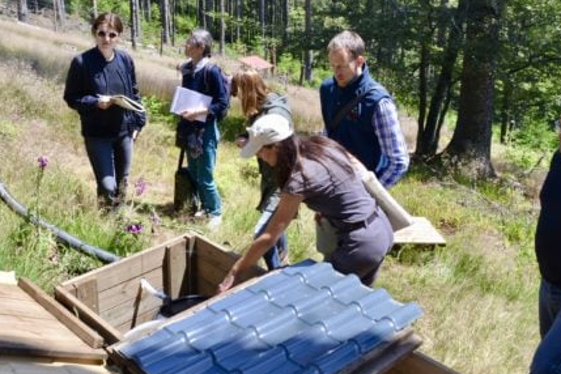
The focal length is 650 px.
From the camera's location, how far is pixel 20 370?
257 cm

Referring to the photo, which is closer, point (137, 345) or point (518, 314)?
point (137, 345)

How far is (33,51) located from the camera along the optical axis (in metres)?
14.4

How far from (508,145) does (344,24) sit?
12810 mm

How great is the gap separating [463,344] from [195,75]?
310cm

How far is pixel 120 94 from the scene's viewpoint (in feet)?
16.8

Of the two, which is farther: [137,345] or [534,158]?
[534,158]

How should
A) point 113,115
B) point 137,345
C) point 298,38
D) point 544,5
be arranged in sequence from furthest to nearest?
1. point 298,38
2. point 544,5
3. point 113,115
4. point 137,345

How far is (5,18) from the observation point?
27.5 metres

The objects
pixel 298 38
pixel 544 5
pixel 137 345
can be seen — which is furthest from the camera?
pixel 298 38

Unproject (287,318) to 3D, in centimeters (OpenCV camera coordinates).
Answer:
(3, 60, 302)

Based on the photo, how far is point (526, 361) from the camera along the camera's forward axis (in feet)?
15.0

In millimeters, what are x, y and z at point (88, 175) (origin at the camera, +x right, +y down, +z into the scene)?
(-2116, -122, 7059)

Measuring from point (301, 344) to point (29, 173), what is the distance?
4.04m

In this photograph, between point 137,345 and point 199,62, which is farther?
point 199,62

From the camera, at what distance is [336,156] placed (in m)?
3.43

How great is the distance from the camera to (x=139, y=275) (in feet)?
13.5

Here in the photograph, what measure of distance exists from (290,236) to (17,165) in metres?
2.70

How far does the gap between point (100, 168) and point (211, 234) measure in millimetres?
1130

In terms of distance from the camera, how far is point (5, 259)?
4.05 m

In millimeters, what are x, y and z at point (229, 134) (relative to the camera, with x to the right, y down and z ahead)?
(-943, -977, 11972)

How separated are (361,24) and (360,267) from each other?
28.2 ft

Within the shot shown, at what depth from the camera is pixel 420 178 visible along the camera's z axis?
430 inches
